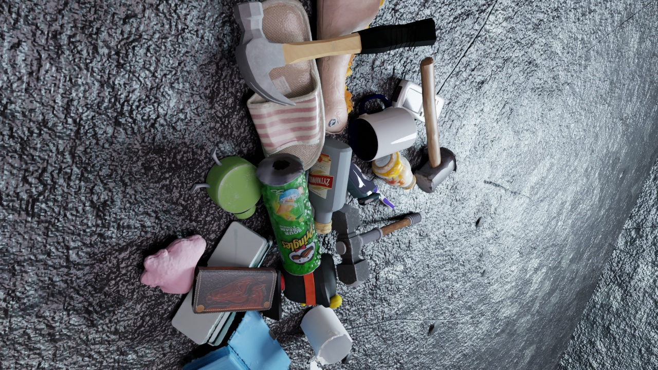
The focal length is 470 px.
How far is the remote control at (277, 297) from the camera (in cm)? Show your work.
Edge pixels: (279, 270), (264, 316)
Actual size across the view ≈ 8.6 cm
Size in pixels = sqrt((279 - 264)^2 + (316 - 270)^2) = 48 px
Distance from the camera = focal length * actual size / size in pixels = 470 * 8.6 / 48 = 84.2 cm
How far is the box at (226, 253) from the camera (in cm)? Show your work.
Edge pixels: (249, 228), (192, 340)
Actual size across the view ≈ 21.1 cm
Size in pixels = sqrt((249 - 192)^2 + (340 - 228)^2) = 126 px
Distance from the camera = focal length * actual size / size in pixels = 470 * 21.1 / 126 = 78.7 cm
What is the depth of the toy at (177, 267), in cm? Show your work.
Edge pixels: (194, 234), (173, 293)
Actual size across the view ≈ 9.3 cm
Size in pixels = sqrt((194 - 173)^2 + (293 - 234)^2) = 63 px
Distance from the camera = focal length * actual size / size in pixels = 470 * 9.3 / 63 = 69.4 cm
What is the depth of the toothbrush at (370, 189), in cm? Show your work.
Edge pixels: (350, 165), (393, 208)
Actual size across the view ≈ 12.2 cm
Size in pixels = sqrt((393 - 350)^2 + (208 - 165)^2) = 61 px
Distance from the camera = focal length * actual size / size in pixels = 470 * 12.2 / 61 = 94.0 cm
